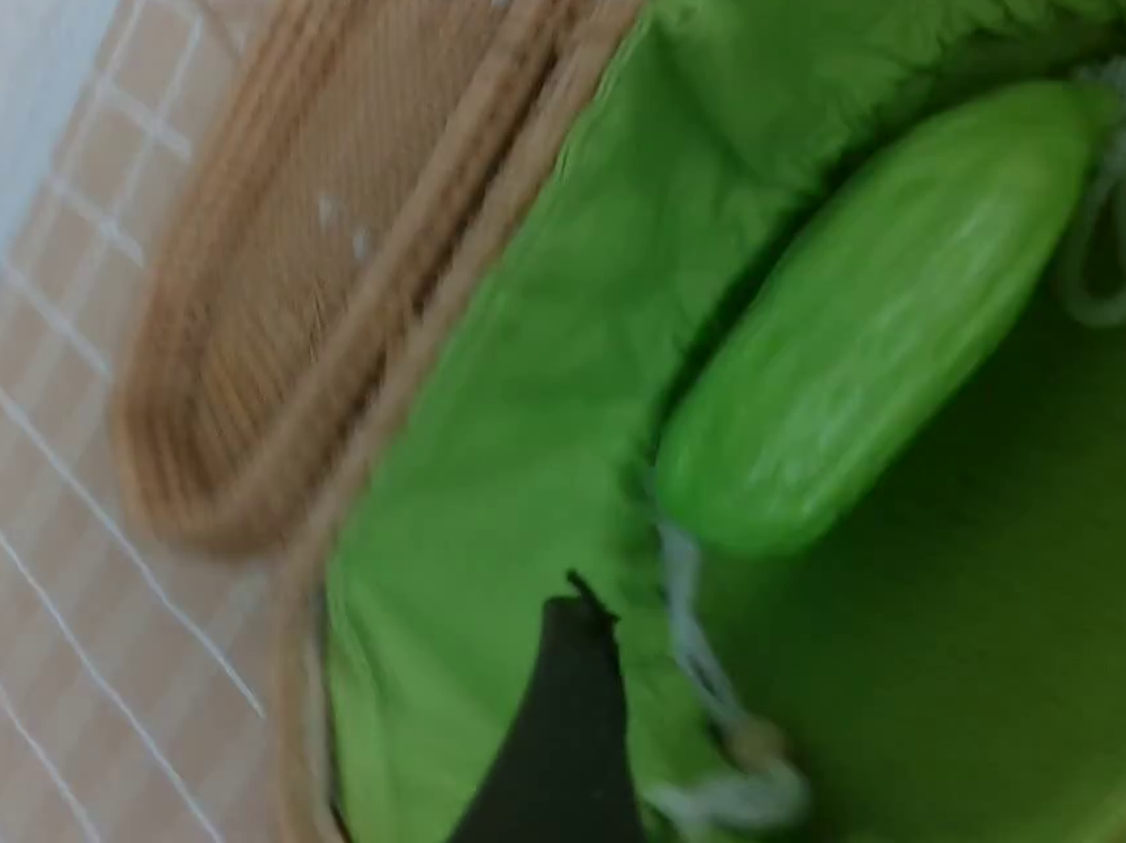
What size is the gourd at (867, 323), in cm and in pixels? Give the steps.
Physical size ≈ 11.3 cm
Endpoints: (683, 527), (1078, 91)
Size in pixels = √((1078 - 683)² + (527 - 91)²) = 588 px
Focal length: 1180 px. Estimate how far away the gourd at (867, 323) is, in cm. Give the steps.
Distance = focal length · physical size / size in pixels = 1180 · 11.3 / 588 = 22.7 cm
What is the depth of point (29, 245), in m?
0.491
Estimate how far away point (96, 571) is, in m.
0.441
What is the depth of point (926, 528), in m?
0.249
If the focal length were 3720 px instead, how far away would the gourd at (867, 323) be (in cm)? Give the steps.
Distance = focal length · physical size / size in pixels = 3720 · 11.3 / 588 = 71.5 cm
